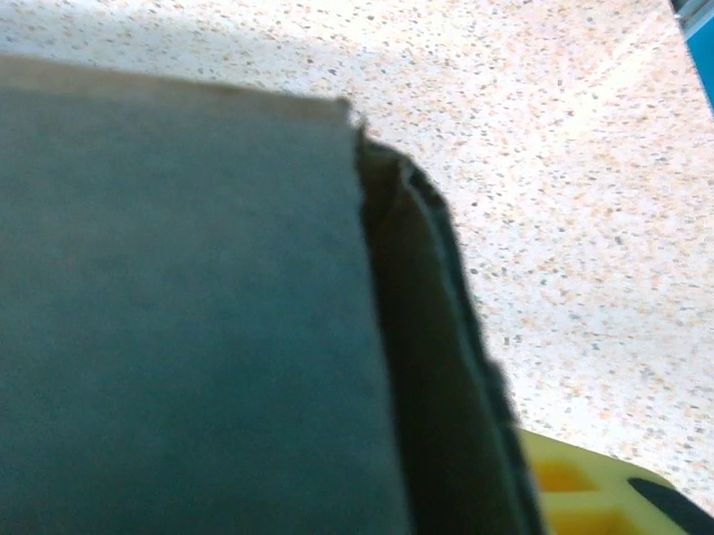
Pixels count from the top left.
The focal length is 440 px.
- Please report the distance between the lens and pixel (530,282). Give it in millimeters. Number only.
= 236
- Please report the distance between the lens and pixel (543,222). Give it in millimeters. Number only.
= 250
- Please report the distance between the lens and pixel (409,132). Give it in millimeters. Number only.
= 251
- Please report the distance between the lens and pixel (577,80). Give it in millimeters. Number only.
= 292
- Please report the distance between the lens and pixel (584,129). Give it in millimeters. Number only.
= 279
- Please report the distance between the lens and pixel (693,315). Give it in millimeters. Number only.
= 251
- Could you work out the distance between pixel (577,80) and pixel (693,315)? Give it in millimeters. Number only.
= 167
